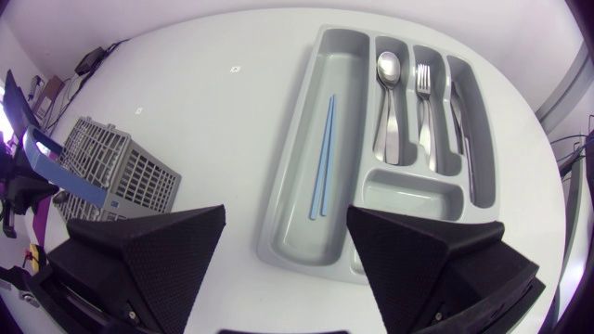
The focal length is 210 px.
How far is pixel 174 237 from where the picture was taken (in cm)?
5.7

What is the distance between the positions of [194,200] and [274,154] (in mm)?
127

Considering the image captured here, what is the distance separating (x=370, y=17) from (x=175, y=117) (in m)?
0.487

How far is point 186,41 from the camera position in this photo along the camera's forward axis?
0.461 metres

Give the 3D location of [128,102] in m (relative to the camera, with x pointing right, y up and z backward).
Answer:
(-0.390, 0.131, -0.393)

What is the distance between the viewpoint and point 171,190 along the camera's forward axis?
0.827 ft

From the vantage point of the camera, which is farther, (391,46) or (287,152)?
(391,46)

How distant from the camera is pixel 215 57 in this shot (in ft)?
1.296

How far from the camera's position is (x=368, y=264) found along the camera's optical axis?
8.0 cm

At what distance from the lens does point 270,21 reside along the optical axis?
1.414 feet

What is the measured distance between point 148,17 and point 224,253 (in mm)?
822

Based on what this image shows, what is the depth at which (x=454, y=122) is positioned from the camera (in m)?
0.251

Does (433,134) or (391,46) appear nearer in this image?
(433,134)

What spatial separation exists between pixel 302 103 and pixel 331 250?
0.560 feet

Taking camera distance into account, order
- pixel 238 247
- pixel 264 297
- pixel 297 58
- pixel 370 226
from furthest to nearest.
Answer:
pixel 297 58 > pixel 238 247 > pixel 264 297 > pixel 370 226

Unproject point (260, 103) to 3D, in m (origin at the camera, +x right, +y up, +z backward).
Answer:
(-0.044, 0.082, -0.319)

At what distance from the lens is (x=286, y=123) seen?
295 millimetres

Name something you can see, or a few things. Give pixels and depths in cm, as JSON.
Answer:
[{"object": "fork", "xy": [424, 93], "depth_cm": 27.4}, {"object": "knife", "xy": [468, 151], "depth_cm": 22.8}, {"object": "organizer", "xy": [306, 121], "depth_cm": 26.5}, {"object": "spoon", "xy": [389, 87], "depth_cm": 29.1}]
